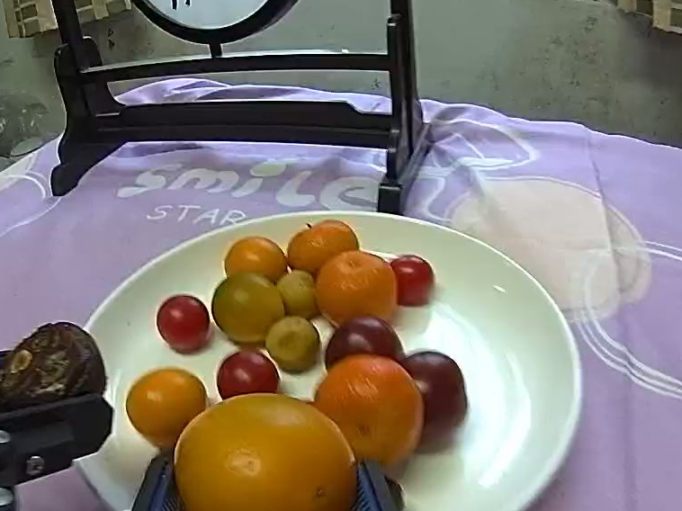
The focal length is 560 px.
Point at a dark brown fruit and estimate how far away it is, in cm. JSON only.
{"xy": [60, 360], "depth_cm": 16.2}
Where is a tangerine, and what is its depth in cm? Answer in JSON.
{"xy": [354, 283], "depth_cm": 29.1}
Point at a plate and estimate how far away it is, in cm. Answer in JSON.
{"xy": [510, 340], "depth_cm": 27.7}
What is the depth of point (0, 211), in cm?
51.1
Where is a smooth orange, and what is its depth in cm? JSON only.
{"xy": [264, 478], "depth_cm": 10.4}
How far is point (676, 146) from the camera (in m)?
0.800
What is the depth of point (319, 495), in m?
0.106
